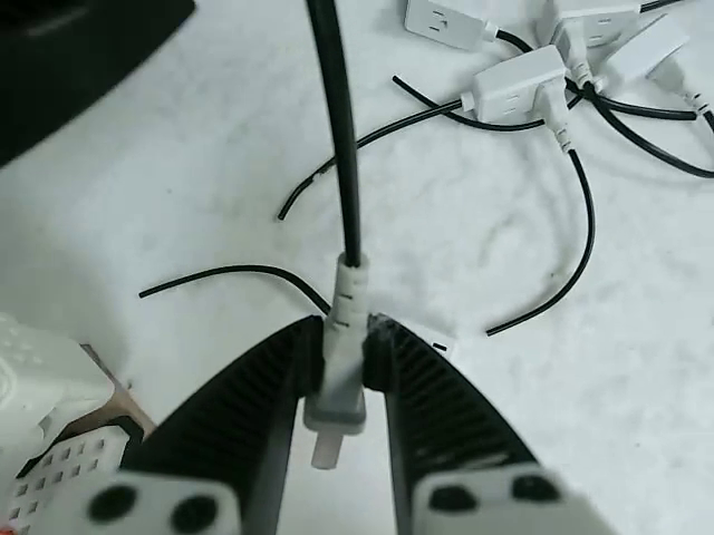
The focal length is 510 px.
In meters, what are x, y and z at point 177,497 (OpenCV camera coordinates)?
(-0.025, 0.034, 0.073)

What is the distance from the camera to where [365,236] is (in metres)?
0.285

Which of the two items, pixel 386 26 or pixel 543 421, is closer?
pixel 543 421

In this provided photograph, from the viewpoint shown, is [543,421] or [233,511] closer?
[233,511]

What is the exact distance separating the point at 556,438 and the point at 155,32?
9.51 inches

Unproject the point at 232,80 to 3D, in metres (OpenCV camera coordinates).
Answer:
(-0.076, -0.115, 0.326)

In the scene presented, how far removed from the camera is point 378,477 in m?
0.248

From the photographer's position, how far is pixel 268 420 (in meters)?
0.095

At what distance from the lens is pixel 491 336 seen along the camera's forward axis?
0.867 ft

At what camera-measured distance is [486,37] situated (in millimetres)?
301

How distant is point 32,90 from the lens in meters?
0.141

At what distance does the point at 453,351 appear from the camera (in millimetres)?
263

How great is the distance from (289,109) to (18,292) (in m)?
0.188

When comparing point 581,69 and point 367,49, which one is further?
point 367,49

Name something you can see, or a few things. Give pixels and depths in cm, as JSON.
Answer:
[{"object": "white two-prong plug", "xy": [338, 373], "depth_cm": 12.9}]

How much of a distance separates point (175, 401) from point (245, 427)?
0.627ft

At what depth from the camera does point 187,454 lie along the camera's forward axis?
85 mm

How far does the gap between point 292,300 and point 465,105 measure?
0.474 feet
